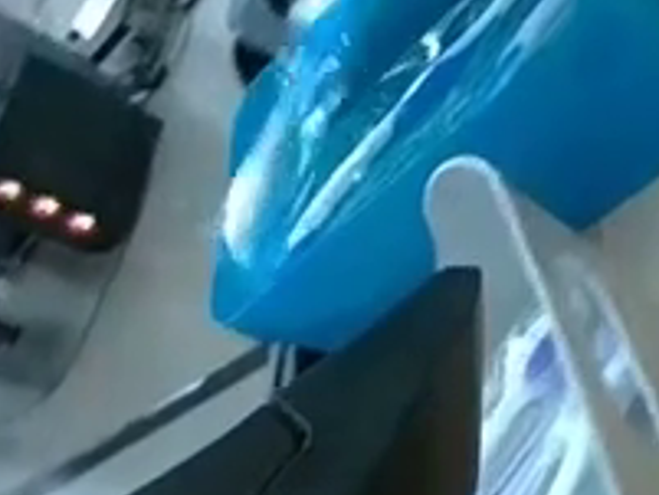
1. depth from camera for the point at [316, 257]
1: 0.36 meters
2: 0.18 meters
1
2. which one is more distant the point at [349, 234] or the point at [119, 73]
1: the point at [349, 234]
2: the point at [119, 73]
2
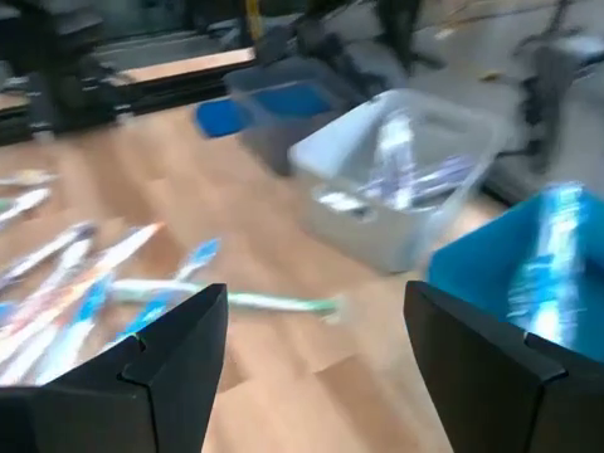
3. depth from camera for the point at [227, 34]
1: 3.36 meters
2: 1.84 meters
1
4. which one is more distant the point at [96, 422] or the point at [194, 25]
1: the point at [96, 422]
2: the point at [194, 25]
2
